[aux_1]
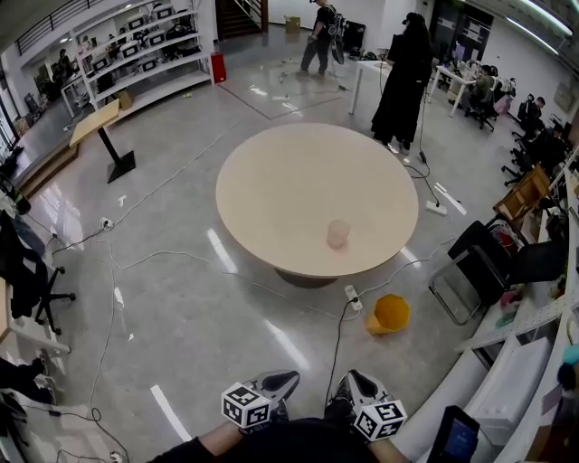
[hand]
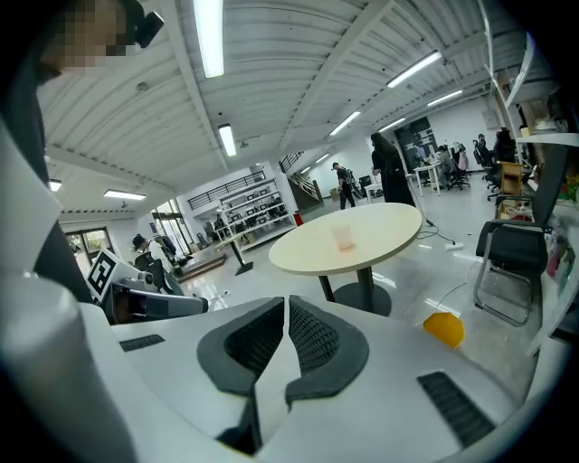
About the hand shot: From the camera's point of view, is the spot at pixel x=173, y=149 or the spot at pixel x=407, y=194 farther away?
spot at pixel x=173, y=149

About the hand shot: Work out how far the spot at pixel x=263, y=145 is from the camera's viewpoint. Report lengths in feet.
12.9

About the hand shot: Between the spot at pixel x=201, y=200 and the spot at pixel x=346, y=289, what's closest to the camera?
spot at pixel x=346, y=289

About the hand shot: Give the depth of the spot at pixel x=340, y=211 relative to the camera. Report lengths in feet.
4.3

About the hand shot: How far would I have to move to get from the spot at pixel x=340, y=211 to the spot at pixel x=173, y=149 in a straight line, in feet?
10.9

